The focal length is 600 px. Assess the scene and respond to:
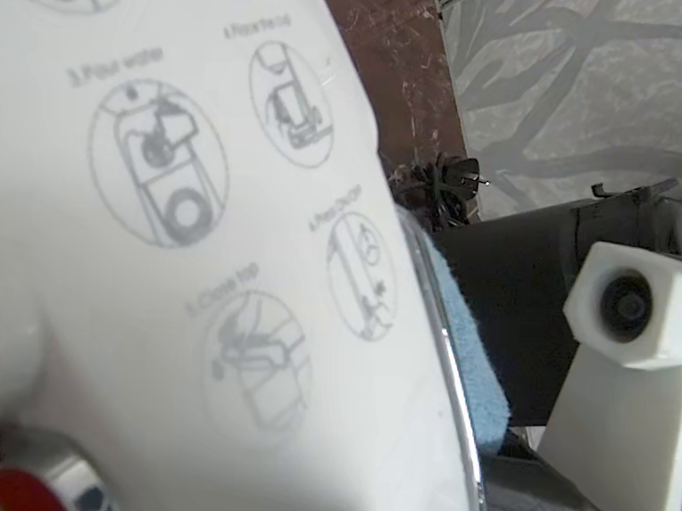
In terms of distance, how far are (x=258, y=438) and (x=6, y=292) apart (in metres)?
0.040

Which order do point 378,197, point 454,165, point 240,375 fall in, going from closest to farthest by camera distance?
point 240,375, point 378,197, point 454,165

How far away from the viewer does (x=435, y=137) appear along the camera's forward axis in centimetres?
69.0

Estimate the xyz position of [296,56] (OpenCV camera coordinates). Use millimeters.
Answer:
(-9, -35, 114)

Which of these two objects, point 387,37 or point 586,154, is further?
point 586,154

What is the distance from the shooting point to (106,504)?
72 millimetres

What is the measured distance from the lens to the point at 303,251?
0.101 meters

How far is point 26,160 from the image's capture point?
67 mm

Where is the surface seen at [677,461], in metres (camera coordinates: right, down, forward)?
(0.094, 0.056, 0.203)

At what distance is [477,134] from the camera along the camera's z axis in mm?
837

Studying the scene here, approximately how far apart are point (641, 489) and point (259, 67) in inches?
6.87

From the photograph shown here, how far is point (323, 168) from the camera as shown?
0.364ft

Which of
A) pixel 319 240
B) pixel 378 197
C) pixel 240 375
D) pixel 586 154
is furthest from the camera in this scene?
pixel 586 154

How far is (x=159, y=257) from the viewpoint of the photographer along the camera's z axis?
0.079m

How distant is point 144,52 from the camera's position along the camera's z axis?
8.4cm

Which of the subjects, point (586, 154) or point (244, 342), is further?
point (586, 154)

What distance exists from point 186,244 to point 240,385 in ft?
0.067

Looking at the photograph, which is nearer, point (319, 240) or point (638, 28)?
point (319, 240)

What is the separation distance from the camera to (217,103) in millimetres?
93

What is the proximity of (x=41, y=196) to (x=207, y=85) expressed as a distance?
34mm

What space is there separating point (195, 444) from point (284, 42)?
70mm

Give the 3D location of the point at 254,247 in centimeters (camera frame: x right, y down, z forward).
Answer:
(-1.4, -0.1, 9.2)
